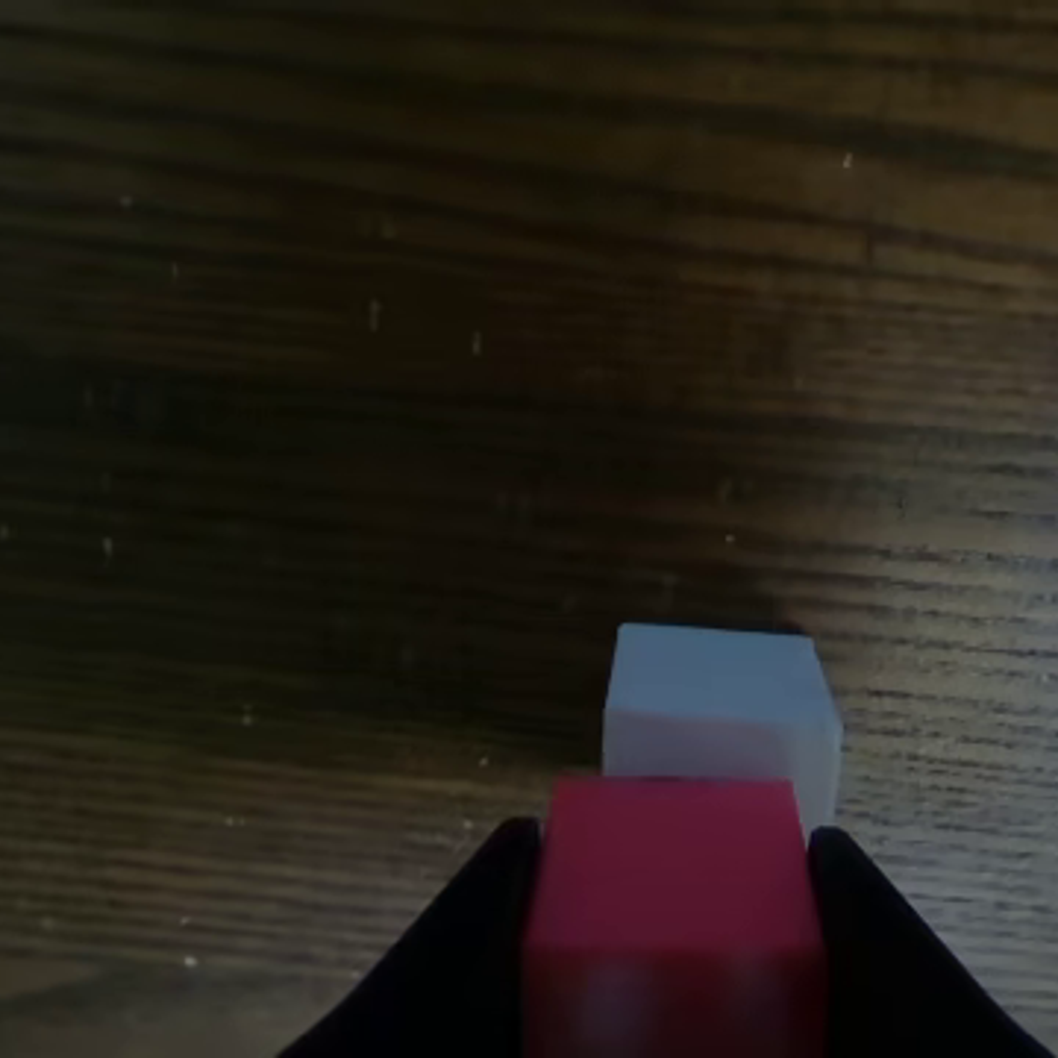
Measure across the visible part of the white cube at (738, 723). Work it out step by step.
True span ≈ 2.5 cm
Edges: (607, 707), (840, 736)
Apparent span = √((840 − 607)² + (736 − 707)²) = 235 px
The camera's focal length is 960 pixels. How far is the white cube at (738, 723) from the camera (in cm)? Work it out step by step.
Distance from the camera = focal length × true span / apparent span = 960 × 2.5 / 235 = 10.2 cm
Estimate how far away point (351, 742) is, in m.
0.132
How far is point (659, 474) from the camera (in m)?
0.122
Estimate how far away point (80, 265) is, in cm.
11.7
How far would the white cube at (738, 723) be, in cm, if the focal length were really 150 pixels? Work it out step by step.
Distance from the camera = focal length × true span / apparent span = 150 × 2.5 / 235 = 1.6 cm
